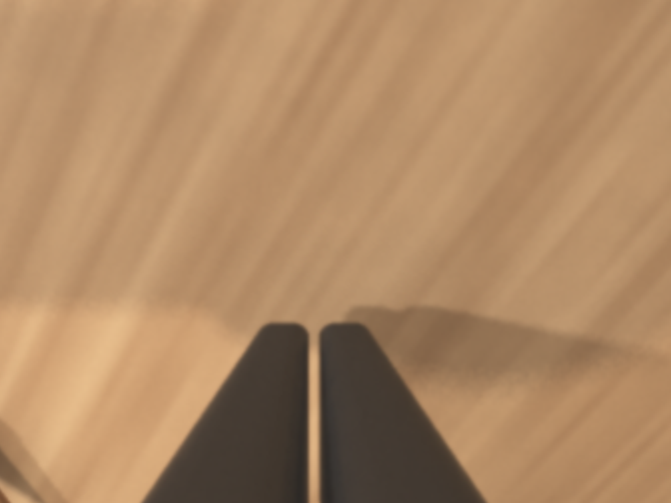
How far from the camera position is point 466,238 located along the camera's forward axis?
0.323 ft

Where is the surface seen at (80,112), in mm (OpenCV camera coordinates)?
(-30, -16, 91)

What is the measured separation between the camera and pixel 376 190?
0.096 meters

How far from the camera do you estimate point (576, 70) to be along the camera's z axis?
8.9cm

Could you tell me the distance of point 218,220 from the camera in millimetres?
98

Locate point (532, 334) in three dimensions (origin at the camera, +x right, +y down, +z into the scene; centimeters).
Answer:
(2.6, 1.1, 10.5)

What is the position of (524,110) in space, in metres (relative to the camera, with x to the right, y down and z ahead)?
(0.022, -0.016, 0.091)

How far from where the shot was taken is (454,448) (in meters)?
0.114

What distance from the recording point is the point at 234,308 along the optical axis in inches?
4.07

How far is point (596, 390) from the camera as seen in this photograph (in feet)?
0.358

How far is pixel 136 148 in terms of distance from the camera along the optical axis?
93 mm

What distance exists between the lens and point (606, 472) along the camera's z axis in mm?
116
